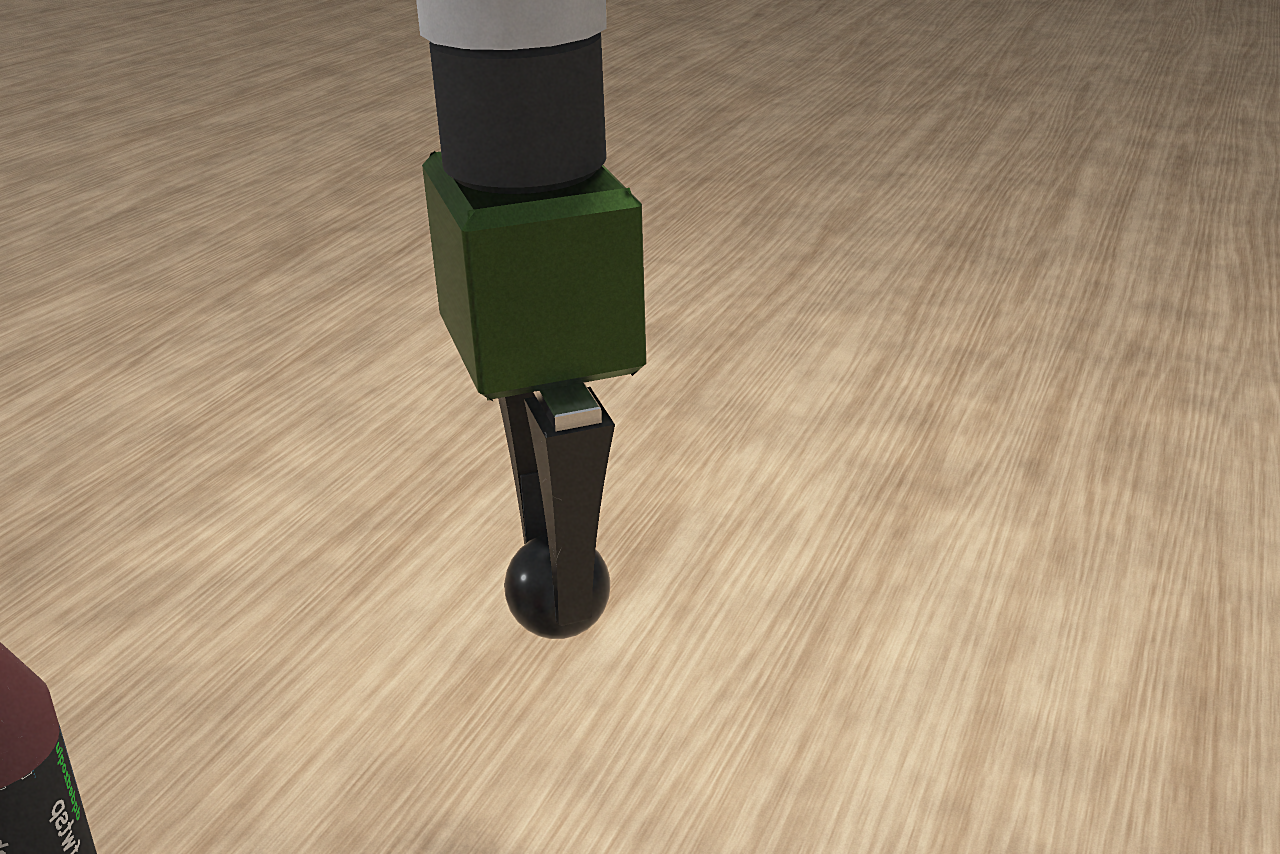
Weighing the surface at x=835, y=150 against the surface at x=712, y=311 for camera distance, the nearer is the surface at x=712, y=311.
The distance between the camera and the surface at x=5, y=623 comes out to 72.8 centimeters.
In this image, the depth of the surface at x=1217, y=57 is roughly 195.8 centimeters.
